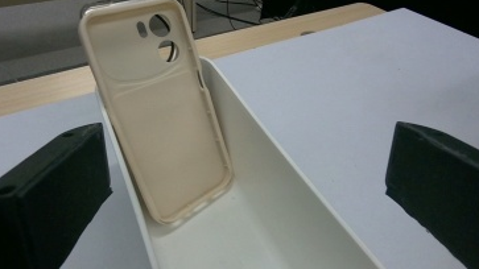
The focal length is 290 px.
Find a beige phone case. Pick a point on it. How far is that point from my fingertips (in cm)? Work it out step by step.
Where the fingertips would meet: pixel (248, 130), depth ≈ 11.4 cm
Beige phone case: pixel (136, 34), depth ≈ 21.5 cm
Ahead = object depth − fingertip depth = 21.5 − 11.4 = 10.1 cm
Right of the fingertips ≈ -7.5 cm
Down from the fingertips ≈ -6.5 cm
Straight-line distance = √(ahead² + right² + down²) = √(10.1² + (-7.5)² + (-6.5)²) = 14.2 cm
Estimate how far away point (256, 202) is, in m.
0.234
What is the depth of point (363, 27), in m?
0.537
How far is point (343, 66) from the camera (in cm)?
43.3
